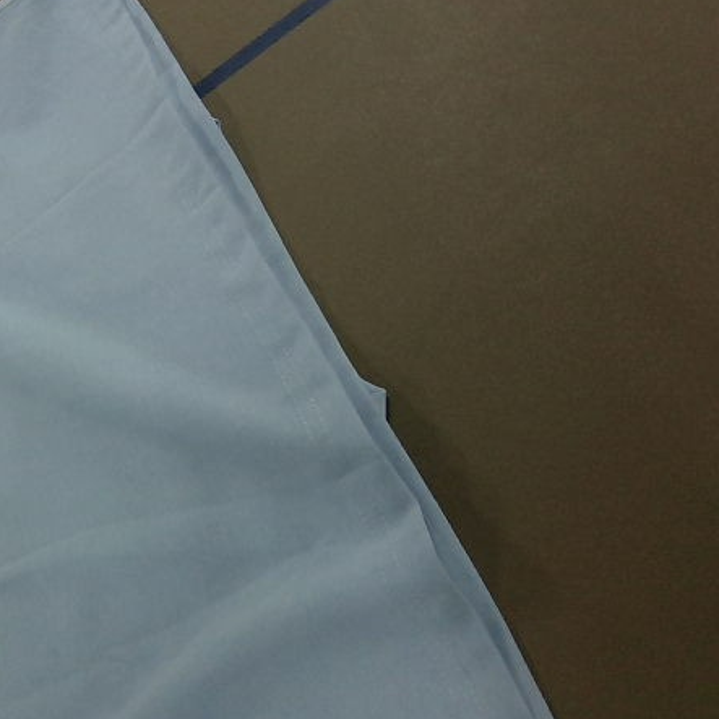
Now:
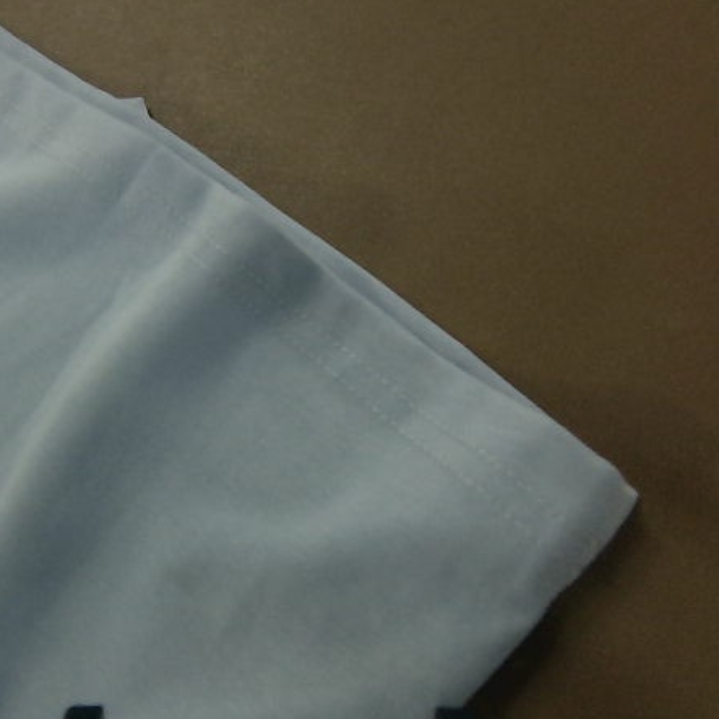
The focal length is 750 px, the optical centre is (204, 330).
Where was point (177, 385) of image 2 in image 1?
[337, 636]
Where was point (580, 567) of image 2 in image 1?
out of view
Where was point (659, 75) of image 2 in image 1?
out of view
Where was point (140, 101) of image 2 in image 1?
[383, 393]
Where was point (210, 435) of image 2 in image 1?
[348, 686]
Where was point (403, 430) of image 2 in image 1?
out of view
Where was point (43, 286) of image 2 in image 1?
[264, 504]
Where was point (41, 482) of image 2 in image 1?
[220, 653]
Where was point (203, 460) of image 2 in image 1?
[337, 701]
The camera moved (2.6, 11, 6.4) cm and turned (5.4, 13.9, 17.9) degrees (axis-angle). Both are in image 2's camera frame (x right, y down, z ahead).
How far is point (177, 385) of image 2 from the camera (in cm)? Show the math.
Same point in image 1: (337, 636)
Lens distortion: small
Corrected for the turn = (337, 636) rotated by (-5.4, -13.9, -17.9) degrees = (258, 682)
Shift in y = 682 - 385 = 297 px
Pixels from centre = 682 - 330 = 352 px
Depth = (focal length · move down - pixels from centre · move ahead) / shift = (750 · 11 - 352 · 6.4) / 297 = (8250 - 2252.8) / 297 = 5997.2 / 297 = 20.2 cm
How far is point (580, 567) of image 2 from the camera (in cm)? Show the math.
Same point in image 1: out of view, so can't triangulate
Estimated depth ≈ 15.9 cm
